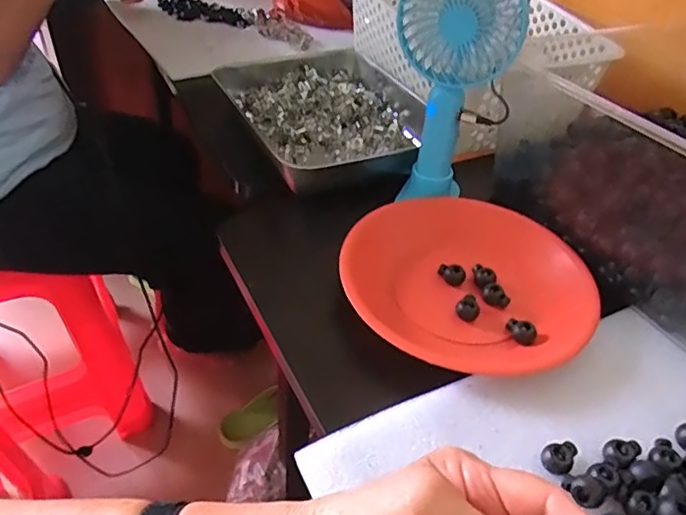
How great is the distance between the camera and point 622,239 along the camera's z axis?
17.21 inches

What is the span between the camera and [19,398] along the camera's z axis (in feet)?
3.17

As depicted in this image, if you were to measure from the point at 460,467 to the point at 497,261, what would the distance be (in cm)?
22.3

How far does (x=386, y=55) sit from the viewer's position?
0.68 meters

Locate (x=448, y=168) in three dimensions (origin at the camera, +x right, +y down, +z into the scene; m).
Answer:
(0.099, -0.084, 0.527)

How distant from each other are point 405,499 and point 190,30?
80.1 cm

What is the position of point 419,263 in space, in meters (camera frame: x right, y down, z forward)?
(0.064, 0.005, 0.470)

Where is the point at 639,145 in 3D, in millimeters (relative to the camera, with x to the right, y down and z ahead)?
(266, -100, 503)

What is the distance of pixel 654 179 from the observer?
1.563 ft

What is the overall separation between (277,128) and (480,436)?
419 mm

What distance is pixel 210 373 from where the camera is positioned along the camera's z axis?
3.930 feet

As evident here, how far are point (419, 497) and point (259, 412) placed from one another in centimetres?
98.9

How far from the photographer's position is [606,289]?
1.485 feet

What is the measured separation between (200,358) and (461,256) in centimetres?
87.1

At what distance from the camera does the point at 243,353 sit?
1205 millimetres

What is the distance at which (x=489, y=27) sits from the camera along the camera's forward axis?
1.440 ft

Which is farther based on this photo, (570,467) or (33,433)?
(33,433)

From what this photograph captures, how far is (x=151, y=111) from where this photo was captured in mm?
1131

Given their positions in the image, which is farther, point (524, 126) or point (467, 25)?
point (524, 126)

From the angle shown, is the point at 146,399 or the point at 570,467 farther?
the point at 146,399

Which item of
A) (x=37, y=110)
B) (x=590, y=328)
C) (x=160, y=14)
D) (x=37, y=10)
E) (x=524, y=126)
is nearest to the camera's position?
(x=590, y=328)

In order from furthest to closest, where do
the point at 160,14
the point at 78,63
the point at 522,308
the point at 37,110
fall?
the point at 78,63, the point at 160,14, the point at 37,110, the point at 522,308

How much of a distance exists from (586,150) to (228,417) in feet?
2.98
